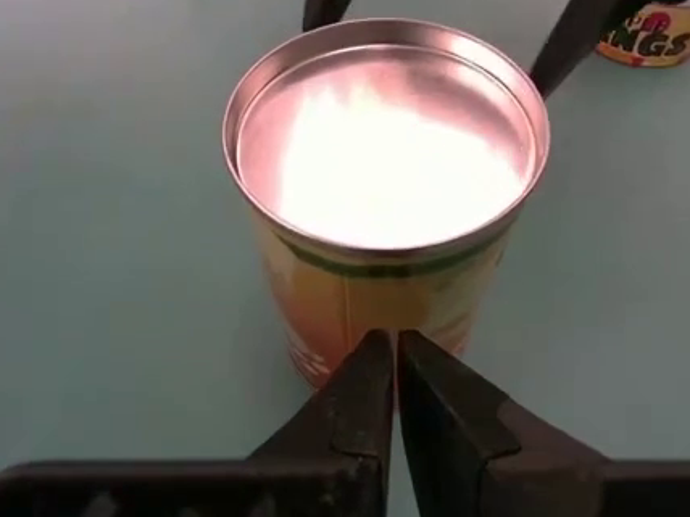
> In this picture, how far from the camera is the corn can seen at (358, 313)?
approx. 4.4 in
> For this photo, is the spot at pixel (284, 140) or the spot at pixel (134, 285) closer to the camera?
the spot at pixel (284, 140)
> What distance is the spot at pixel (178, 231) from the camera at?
approx. 8.4 in
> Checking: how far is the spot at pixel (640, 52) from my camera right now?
approx. 9.7 in
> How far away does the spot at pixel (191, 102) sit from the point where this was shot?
approx. 10.1 in
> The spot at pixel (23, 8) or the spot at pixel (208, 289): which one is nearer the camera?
the spot at pixel (208, 289)
